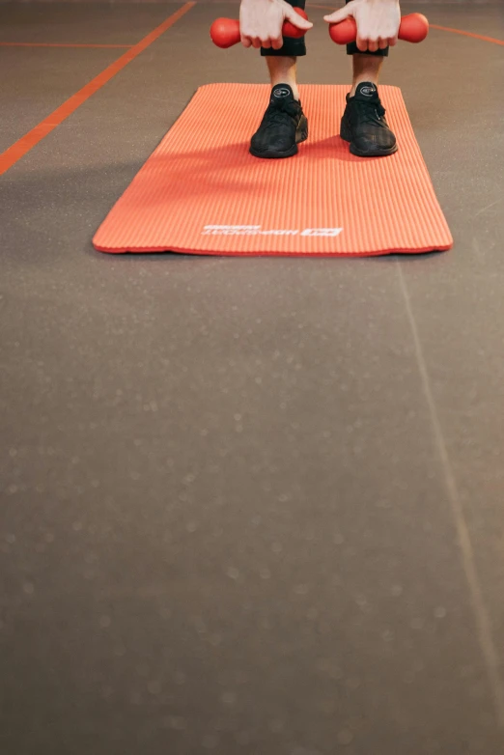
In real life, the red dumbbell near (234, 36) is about 0.19 metres long.
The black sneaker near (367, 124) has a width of 0.10 metres.
